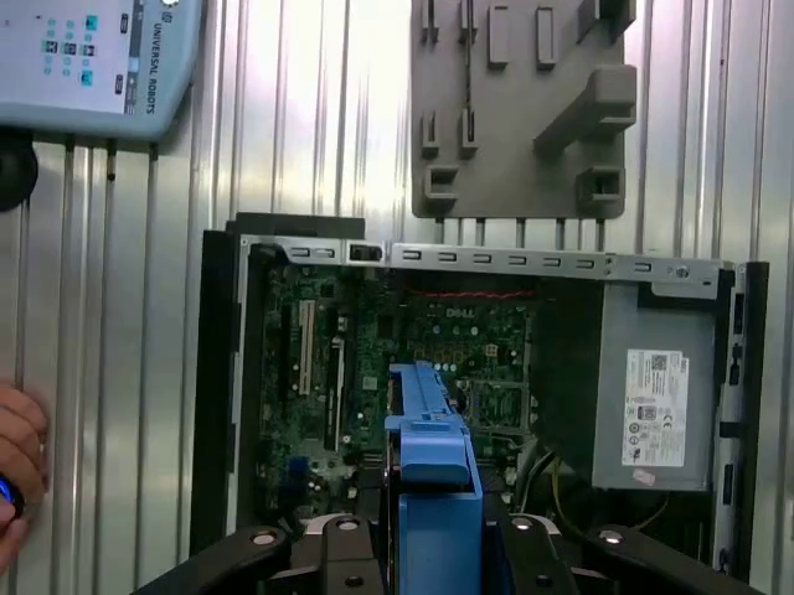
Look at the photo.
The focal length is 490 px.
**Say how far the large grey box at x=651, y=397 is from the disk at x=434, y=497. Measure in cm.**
25.7 cm

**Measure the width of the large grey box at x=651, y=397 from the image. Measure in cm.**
14.8 cm

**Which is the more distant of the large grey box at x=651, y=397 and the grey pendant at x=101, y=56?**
the grey pendant

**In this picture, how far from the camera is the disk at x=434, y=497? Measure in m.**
0.128 m

